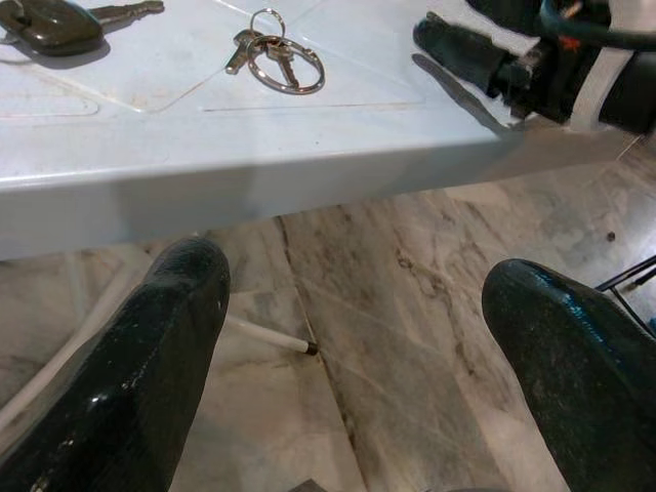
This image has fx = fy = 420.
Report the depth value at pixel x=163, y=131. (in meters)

0.166m

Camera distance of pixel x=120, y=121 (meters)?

0.163m

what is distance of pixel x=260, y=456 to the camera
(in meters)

0.791m

